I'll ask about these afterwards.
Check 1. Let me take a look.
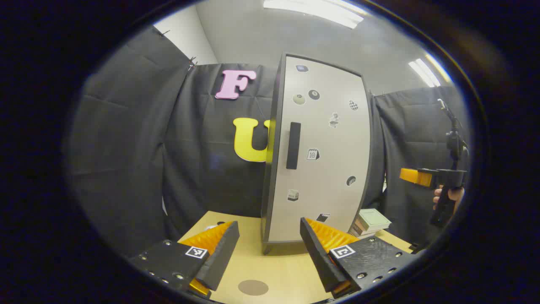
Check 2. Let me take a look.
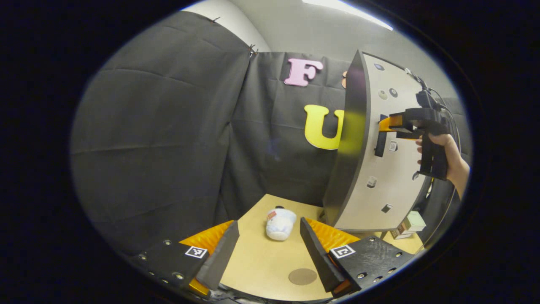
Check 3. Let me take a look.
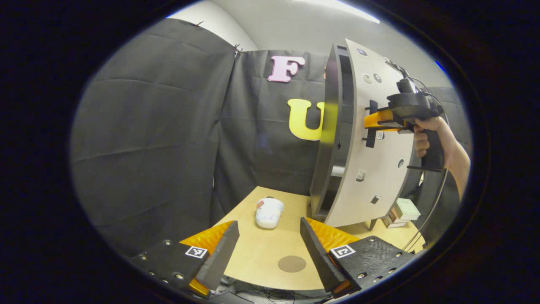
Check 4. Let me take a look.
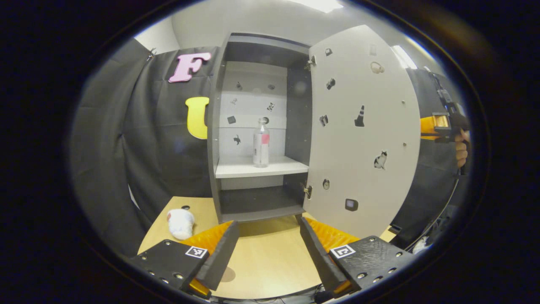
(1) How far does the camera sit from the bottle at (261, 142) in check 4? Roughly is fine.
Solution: 512 mm.
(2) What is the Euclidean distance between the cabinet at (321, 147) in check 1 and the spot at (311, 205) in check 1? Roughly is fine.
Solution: 223 mm.
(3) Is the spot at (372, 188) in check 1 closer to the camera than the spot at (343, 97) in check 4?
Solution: No.
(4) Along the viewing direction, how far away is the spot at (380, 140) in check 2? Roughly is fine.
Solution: 303 mm.
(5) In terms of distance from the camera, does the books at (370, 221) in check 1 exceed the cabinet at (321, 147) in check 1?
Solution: Yes.
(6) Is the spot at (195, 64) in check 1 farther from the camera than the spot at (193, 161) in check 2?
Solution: Yes.
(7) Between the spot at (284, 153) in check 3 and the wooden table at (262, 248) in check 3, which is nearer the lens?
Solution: The wooden table at (262, 248) in check 3.
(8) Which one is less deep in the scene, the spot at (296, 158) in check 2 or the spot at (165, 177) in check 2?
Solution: The spot at (165, 177) in check 2.
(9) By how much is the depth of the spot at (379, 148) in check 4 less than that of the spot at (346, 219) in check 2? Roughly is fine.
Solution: 164 mm.
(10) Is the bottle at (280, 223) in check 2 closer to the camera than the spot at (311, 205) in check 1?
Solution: No.
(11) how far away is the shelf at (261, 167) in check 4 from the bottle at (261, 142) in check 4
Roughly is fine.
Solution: 109 mm.
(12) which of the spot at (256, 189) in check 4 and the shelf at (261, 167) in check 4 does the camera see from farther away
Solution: The spot at (256, 189) in check 4.
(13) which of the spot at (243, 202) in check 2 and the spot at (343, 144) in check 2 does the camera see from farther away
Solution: The spot at (243, 202) in check 2.
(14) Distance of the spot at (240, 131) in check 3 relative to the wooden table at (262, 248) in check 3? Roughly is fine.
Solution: 858 mm.
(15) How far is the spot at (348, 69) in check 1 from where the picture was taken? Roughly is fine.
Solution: 425 mm.
